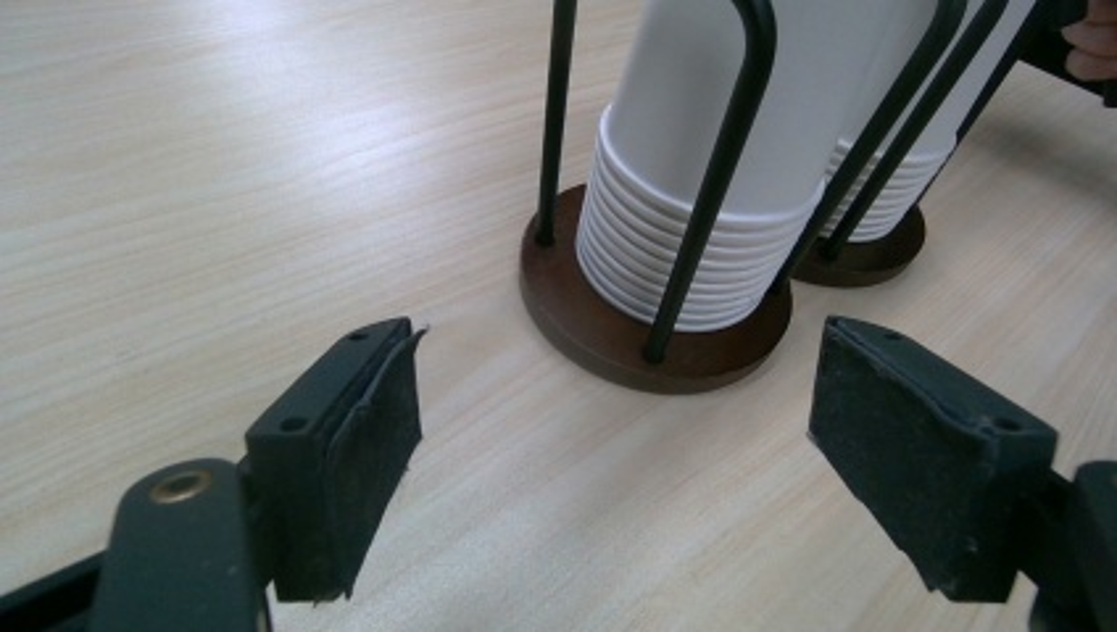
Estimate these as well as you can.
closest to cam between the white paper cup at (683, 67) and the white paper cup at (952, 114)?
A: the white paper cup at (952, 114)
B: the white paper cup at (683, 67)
B: the white paper cup at (683, 67)

